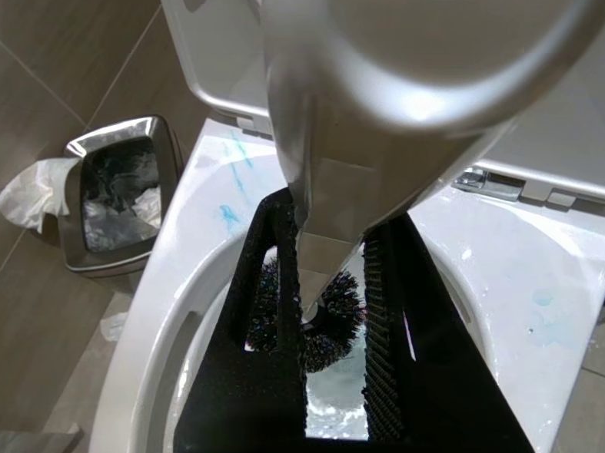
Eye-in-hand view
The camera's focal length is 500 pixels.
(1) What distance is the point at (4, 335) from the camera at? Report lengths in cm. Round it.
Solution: 74 cm.
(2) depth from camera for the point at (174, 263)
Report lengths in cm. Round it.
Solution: 48 cm.
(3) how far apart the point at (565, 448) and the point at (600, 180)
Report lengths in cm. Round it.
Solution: 52 cm.
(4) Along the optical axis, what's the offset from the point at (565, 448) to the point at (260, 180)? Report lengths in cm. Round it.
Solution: -24 cm.
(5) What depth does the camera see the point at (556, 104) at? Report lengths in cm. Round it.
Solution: 34 cm.
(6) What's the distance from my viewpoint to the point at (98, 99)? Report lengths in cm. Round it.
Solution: 77 cm.
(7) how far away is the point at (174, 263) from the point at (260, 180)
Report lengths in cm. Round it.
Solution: 12 cm.
